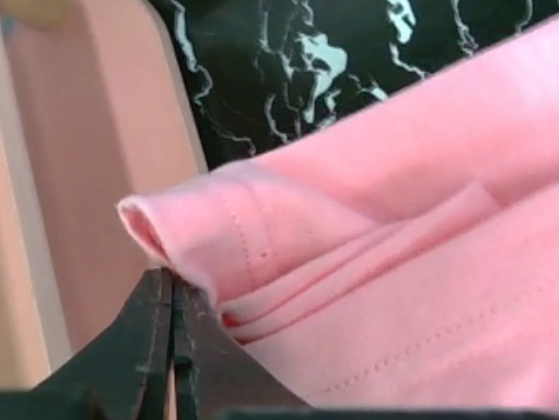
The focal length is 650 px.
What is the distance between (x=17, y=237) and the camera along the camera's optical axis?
26.9 cm

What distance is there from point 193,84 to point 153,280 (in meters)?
0.352

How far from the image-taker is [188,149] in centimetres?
42.6

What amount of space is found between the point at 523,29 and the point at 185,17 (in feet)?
0.742

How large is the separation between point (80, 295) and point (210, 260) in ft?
1.106

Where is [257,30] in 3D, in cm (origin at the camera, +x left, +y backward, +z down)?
(1.6, -44.2, -12.2)

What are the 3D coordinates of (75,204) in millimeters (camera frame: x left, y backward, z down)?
(151, -467, -4)

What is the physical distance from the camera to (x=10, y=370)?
0.262 m

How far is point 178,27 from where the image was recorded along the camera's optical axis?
0.470 metres

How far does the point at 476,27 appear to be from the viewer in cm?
38.0

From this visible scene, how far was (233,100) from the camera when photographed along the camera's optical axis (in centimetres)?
44.7

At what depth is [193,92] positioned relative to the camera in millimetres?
461

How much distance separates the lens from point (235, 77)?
44.7cm

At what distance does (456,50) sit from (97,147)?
0.248 meters

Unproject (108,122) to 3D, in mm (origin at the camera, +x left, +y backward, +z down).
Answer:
(123, -456, -63)

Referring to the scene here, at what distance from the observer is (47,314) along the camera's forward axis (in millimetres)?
266

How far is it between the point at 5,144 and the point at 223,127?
19.3 centimetres

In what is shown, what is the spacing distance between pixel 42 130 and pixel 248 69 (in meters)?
0.173
